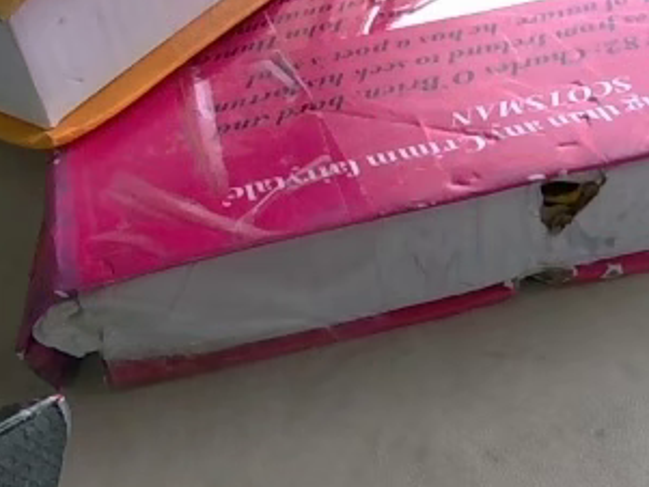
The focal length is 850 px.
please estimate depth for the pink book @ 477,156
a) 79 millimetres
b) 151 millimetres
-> b)
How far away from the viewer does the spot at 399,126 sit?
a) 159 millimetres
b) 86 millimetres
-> a)
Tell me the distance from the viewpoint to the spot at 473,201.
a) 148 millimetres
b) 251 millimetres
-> a)
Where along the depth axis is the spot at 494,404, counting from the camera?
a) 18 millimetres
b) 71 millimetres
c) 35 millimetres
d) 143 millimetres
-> d)
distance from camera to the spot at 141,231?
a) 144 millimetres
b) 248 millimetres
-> a)
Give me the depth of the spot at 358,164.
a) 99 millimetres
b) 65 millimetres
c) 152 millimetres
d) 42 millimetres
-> c)
